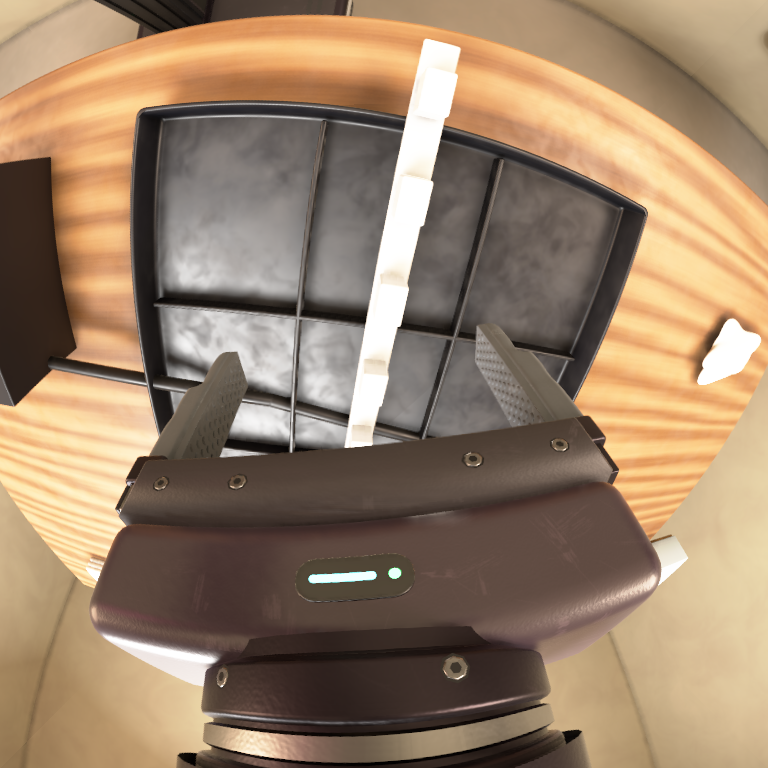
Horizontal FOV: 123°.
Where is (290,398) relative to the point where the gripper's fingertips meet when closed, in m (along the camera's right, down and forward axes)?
(-0.093, 0.030, 0.227)

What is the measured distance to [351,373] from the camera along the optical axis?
380mm

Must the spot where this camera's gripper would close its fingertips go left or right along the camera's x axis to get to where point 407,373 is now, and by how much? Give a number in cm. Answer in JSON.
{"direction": "right", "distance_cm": 3.7}

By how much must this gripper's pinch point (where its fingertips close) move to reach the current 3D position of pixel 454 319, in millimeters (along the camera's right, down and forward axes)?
(82, -51, 183)

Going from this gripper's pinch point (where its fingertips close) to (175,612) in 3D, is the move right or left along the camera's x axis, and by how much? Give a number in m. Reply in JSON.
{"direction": "left", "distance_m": 0.023}

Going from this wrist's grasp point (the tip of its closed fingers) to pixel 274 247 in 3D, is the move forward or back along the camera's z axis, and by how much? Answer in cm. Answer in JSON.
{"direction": "forward", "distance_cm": 13.8}

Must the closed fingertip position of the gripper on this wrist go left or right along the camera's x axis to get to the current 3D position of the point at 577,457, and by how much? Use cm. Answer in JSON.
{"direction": "right", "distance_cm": 5.4}

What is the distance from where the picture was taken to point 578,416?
98 mm

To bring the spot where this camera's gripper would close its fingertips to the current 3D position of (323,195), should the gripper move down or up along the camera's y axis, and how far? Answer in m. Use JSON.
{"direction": "up", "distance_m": 0.152}

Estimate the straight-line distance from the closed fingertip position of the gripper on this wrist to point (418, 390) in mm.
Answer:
241

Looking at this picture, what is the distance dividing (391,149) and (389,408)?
0.896ft

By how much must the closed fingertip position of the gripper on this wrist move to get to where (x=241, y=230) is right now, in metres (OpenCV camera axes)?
(-0.119, -0.127, 0.125)

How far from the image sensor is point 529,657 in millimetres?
39

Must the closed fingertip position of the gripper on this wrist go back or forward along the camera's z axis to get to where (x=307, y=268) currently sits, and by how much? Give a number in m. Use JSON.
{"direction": "forward", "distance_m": 0.152}

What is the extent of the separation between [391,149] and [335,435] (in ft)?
1.04

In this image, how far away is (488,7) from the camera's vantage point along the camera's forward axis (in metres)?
0.59

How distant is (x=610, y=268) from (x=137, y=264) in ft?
1.56

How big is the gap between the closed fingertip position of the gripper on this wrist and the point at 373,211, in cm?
19.0

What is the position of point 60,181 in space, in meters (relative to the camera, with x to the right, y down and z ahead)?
(-0.350, -0.219, 0.226)

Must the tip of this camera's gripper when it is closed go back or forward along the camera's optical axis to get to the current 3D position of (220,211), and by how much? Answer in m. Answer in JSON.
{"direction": "forward", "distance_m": 0.113}
